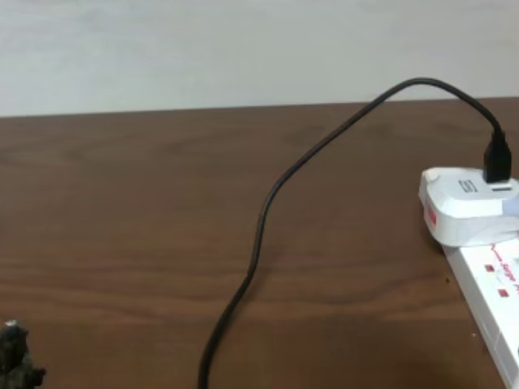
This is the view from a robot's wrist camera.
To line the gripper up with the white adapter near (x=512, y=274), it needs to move 15.3 centimetres to the right.
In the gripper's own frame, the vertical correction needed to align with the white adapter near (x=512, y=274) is 11.2 centimetres down.
